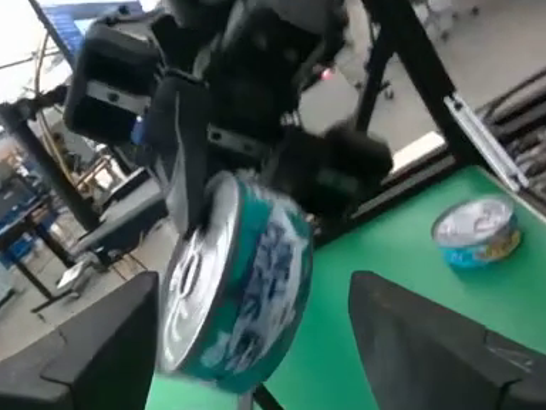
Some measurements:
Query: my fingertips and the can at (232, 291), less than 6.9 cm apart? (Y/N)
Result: Y
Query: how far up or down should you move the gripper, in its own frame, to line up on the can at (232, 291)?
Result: down 2.2 cm
